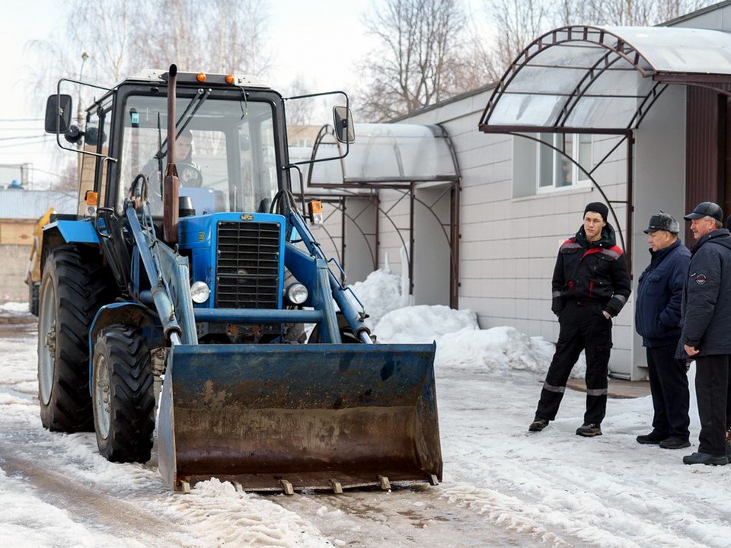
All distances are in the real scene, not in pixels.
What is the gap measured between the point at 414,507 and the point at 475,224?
11.2m

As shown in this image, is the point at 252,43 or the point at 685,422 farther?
the point at 252,43

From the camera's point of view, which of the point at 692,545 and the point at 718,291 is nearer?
the point at 692,545

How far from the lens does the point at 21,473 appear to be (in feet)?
21.6

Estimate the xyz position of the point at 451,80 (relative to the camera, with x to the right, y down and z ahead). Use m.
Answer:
(3.55, -8.03, 44.38)

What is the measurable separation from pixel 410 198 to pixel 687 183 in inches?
297

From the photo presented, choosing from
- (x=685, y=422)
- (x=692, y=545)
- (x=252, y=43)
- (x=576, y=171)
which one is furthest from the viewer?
(x=252, y=43)

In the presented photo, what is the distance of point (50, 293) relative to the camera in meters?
8.62

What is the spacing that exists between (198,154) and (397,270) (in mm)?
12836

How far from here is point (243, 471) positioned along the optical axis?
6090 millimetres

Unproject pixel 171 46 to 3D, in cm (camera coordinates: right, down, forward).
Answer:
(-577, -679, 3186)

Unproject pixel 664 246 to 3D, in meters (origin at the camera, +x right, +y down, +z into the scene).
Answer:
(2.22, -0.21, 7.94)

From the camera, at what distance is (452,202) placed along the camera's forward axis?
1784cm

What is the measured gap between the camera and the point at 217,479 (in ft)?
19.1

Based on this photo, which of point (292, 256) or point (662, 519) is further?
point (292, 256)

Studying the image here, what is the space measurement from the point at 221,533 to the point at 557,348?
3970mm

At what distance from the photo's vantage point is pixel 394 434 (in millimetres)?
6383

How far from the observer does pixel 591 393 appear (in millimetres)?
8148

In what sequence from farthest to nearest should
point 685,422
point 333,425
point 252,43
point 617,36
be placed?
point 252,43 → point 617,36 → point 685,422 → point 333,425

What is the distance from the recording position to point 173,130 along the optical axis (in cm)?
694

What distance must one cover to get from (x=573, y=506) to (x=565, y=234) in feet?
27.4

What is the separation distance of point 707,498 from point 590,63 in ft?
21.8

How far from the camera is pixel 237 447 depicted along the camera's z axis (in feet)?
20.1
